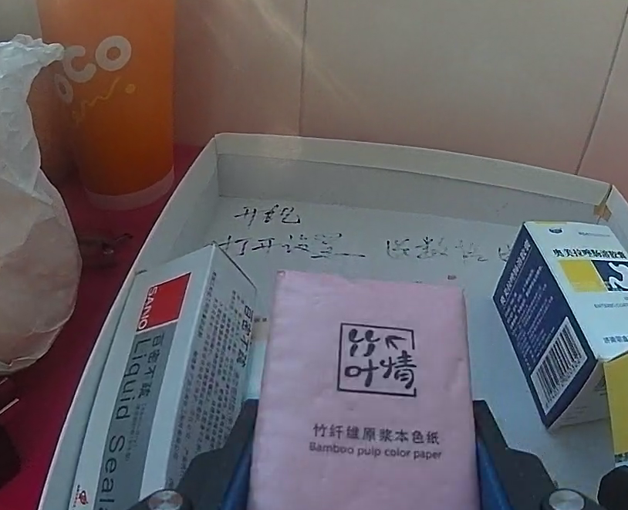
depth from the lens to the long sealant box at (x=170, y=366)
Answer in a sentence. Its depth is about 13.5 cm.
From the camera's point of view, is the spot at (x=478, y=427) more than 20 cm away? no
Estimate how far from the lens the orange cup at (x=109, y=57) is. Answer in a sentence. I'd say 20.8 cm.
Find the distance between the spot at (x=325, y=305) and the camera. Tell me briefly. About 11.4 cm.
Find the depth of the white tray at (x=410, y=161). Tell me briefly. Estimated at 26.7 cm.
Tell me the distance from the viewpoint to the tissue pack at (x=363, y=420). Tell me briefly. Approximately 9.5 cm.
